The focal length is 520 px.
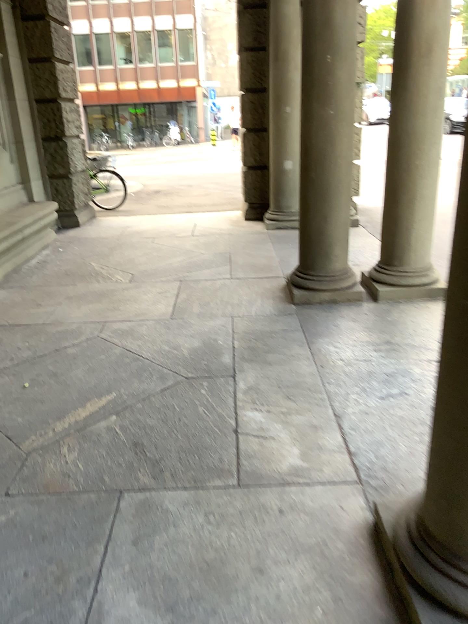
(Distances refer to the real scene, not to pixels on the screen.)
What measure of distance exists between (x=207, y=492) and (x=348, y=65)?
3.05m

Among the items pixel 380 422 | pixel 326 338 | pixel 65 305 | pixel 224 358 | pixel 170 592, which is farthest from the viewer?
pixel 65 305

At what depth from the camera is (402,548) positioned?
5.35 ft

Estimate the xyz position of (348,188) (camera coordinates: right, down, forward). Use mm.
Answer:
(901, -916, 4051)

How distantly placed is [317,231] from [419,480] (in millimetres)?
2394

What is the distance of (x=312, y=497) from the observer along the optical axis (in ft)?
6.90

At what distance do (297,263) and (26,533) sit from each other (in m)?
3.00

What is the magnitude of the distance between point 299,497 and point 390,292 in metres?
2.55

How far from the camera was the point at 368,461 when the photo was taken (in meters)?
2.30

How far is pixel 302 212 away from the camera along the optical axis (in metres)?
4.20

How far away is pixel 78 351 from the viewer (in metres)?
3.51

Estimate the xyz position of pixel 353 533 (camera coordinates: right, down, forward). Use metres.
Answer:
(0.44, 0.84, 1.90)

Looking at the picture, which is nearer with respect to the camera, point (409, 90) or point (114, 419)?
point (114, 419)

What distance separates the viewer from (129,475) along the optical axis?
89.5 inches

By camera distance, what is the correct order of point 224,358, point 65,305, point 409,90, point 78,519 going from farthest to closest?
point 65,305 → point 409,90 → point 224,358 → point 78,519

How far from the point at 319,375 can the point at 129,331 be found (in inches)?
58.2

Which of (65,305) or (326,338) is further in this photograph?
(65,305)

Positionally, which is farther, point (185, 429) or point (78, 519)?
point (185, 429)

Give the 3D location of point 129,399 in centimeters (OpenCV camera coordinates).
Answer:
(-58, 53, 289)

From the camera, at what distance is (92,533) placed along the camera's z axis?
6.39 feet

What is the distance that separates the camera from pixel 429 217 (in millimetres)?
4082

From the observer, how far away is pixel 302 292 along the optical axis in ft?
13.8

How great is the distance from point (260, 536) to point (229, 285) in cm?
296
